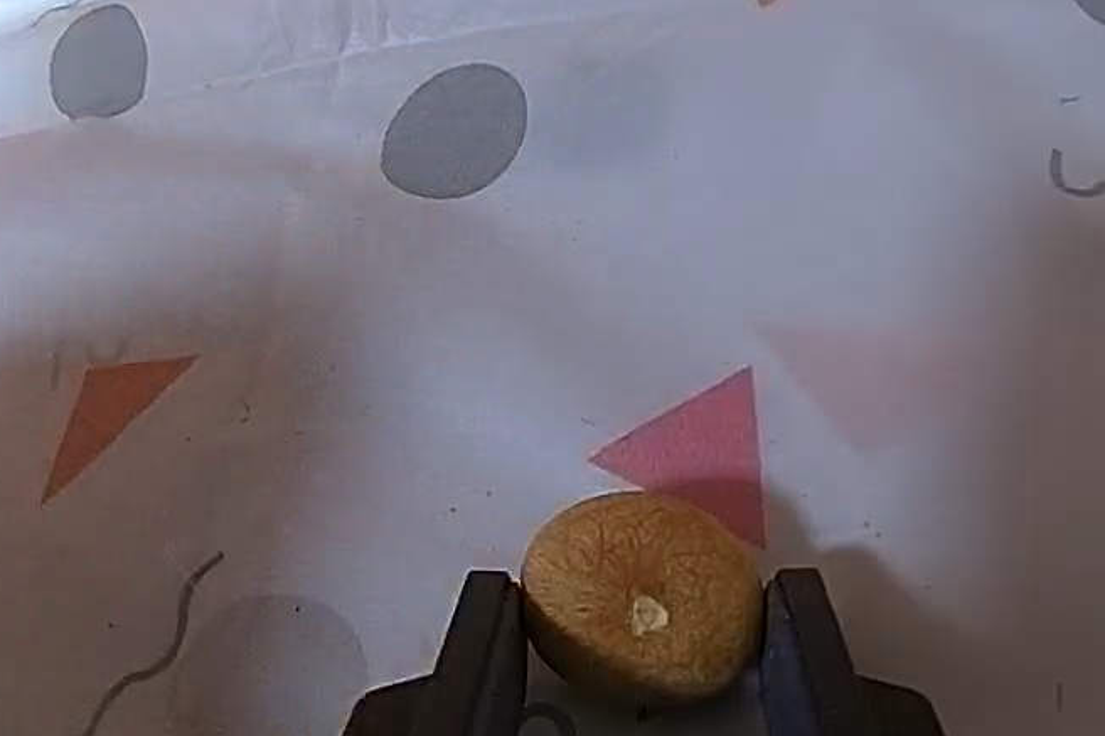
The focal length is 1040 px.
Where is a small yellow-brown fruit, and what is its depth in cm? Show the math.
Pixel: (647, 605)
Edge pixels: (528, 597), (760, 597)
Apparent size = 760 - 528 = 232 px
Actual size ≈ 2.6 cm
Depth = focal length × actual size / apparent size = 1040 × 2.6 / 232 = 11.7 cm
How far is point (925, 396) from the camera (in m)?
0.140
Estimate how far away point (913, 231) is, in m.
0.159
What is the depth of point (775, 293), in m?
0.157
